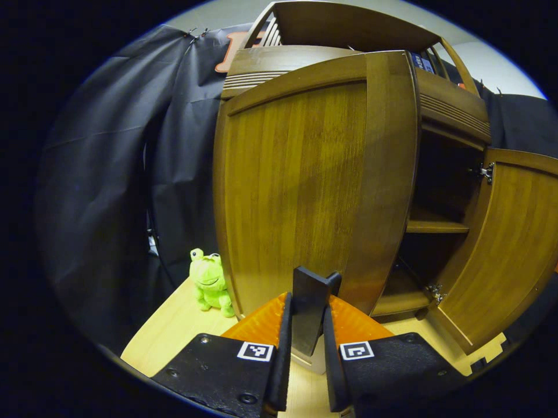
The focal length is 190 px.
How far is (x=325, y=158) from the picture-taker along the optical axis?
92mm

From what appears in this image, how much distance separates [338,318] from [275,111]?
146mm

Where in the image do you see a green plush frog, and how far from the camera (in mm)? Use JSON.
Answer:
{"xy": [210, 280], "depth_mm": 197}

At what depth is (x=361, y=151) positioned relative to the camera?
0.259 feet

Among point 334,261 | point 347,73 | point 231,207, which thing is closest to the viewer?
point 347,73

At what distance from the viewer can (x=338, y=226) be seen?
9.5 cm

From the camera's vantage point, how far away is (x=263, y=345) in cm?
5.9

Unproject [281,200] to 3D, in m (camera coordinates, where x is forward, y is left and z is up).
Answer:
(0.116, -0.002, 0.006)

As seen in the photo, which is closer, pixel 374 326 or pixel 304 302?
pixel 374 326

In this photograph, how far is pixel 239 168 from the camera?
134 millimetres

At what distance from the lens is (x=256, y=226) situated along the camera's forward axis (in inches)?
5.35

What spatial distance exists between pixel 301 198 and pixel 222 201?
3.05 inches

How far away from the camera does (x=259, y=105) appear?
11.2 cm

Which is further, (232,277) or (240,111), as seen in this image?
(232,277)

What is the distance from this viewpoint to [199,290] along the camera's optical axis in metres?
0.210

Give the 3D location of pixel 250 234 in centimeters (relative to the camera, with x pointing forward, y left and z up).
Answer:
(14.2, 2.3, -2.3)

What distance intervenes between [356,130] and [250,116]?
0.079 metres

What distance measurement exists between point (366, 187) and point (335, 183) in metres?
0.018
